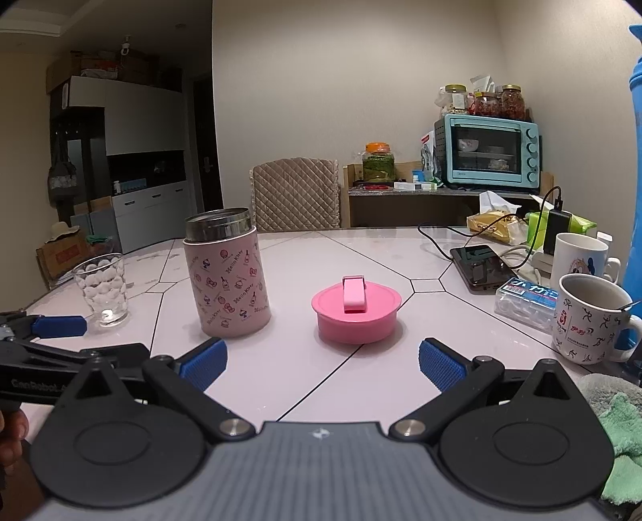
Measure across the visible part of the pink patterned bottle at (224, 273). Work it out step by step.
True span ≈ 7.7 cm
Opposite edges: (190, 279), (262, 267)
Apparent span = √((262 - 190)² + (279 - 267)²) = 73 px
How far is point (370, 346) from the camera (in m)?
0.278
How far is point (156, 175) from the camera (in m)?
2.690
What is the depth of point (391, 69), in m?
1.174
